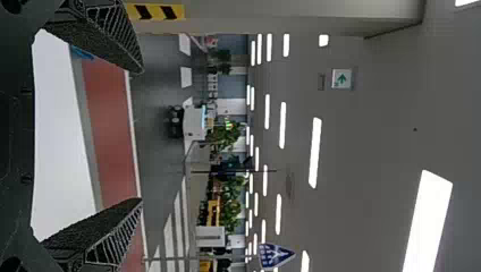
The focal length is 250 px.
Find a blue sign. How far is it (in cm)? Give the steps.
Location: (276, 255)
Edge pixels: (259, 257), (294, 257)
Apparent size = 294 - 259 = 35 px
Physical size: about 45.5 cm
Distance from the camera = focal length * physical size / apparent size = 250 * 45.5 / 35 = 325.0 cm
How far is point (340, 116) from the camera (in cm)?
340.7
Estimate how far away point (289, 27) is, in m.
2.348
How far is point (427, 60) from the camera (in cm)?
192.4
